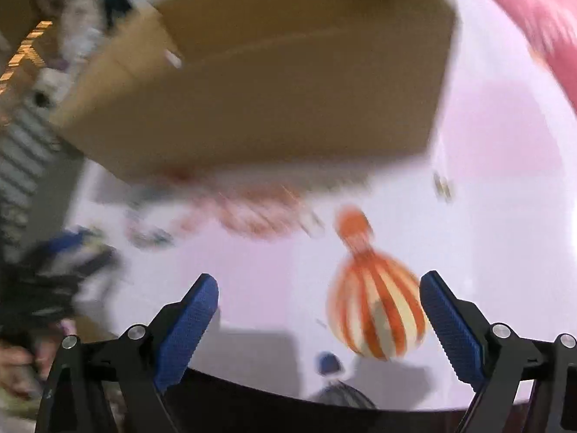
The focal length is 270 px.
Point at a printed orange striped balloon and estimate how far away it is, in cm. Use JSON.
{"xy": [376, 314], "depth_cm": 12.7}
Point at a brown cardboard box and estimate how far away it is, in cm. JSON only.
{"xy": [308, 54], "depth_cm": 8.4}
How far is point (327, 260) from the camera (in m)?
0.145
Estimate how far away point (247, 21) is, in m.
0.249
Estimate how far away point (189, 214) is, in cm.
18.0
